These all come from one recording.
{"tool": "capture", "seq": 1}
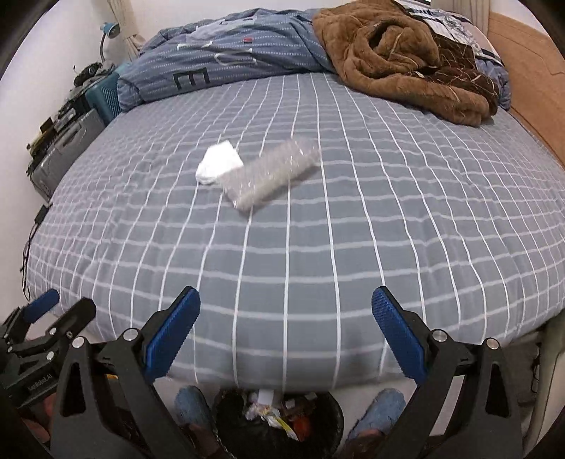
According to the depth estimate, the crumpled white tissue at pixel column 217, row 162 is 332 mm from the camera.
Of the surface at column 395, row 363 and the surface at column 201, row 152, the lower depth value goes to the surface at column 395, row 363.
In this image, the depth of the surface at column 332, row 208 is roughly 268 mm.
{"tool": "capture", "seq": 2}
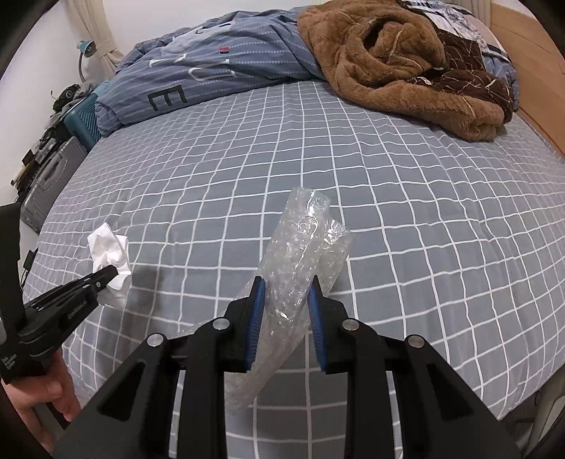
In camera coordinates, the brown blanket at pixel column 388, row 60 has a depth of 390 mm.
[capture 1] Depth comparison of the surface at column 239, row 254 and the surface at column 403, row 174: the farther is the surface at column 403, row 174.
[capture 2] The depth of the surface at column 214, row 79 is 560 mm.
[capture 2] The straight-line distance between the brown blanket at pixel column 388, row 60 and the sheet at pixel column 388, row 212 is 456 mm.
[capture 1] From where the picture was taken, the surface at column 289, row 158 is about 281 mm away.
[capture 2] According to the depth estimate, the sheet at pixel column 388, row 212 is 260 mm from the camera.
